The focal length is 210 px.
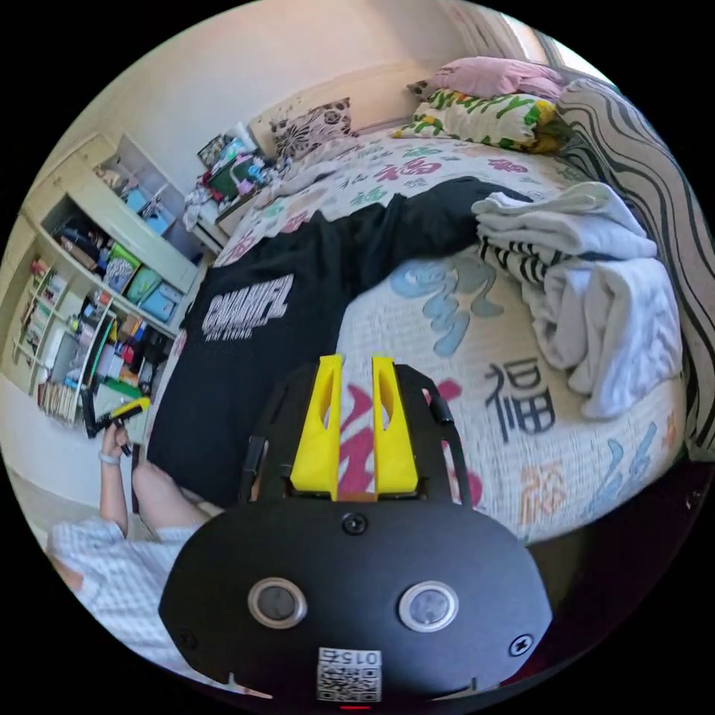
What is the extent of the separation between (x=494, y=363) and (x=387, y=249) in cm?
25.6

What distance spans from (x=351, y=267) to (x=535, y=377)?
0.342m

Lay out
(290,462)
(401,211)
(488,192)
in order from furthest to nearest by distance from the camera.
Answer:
(401,211) > (488,192) > (290,462)

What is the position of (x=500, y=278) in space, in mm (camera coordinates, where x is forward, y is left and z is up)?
(265, -215, 128)

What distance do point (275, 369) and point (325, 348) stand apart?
4.19 inches

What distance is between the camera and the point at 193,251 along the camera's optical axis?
2133 mm

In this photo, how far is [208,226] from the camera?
1.475 meters

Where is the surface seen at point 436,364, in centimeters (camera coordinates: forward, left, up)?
(25.4, -9.6, -0.2)

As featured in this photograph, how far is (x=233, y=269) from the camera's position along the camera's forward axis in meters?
0.600

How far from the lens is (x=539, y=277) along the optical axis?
0.617 ft

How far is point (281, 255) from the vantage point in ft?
1.640

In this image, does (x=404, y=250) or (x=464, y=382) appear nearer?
(x=464, y=382)

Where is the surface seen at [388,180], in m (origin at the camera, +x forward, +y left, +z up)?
(0.505, -0.089, 0.565)

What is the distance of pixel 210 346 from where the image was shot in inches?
18.91

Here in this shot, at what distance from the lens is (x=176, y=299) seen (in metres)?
1.874

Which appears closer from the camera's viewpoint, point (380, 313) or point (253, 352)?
point (380, 313)

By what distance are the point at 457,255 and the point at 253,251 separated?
2.082 feet

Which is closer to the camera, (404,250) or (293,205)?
(404,250)

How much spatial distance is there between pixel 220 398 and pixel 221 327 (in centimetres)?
21.1

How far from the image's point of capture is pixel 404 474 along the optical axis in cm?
6.2

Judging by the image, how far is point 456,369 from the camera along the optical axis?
0.242 m

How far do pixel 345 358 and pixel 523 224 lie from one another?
0.299m

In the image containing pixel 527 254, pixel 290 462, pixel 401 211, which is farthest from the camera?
pixel 401 211
